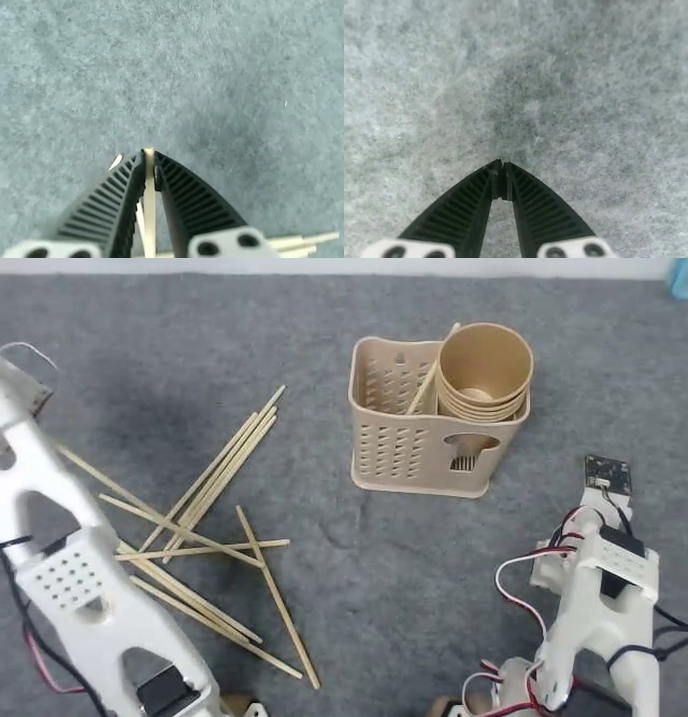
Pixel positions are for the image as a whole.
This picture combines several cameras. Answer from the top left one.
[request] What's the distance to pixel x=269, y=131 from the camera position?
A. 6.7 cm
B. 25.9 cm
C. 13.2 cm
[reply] B.
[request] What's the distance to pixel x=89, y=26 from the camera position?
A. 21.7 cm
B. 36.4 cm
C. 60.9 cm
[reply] A.
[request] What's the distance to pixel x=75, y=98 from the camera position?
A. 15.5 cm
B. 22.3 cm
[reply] B.
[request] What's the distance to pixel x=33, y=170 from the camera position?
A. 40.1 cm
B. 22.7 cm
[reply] B.
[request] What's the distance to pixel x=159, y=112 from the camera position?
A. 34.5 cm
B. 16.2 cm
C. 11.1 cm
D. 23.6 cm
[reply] D.
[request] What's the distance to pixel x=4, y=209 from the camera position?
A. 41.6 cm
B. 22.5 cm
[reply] B.
